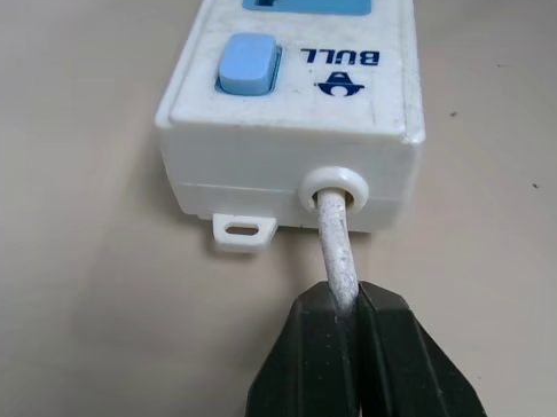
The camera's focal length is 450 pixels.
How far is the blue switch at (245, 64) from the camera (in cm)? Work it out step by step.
True span: about 1.3 cm
Opposite edges: (221, 61), (276, 68)
Span in the image = sqrt((276 - 221)^2 + (68 - 61)^2) = 55 px
Distance from the camera = focal length * true span / span in the image = 450 * 1.3 / 55 = 10.6 cm
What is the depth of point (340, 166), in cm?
10.3
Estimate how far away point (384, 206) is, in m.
0.113
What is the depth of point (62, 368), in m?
0.109
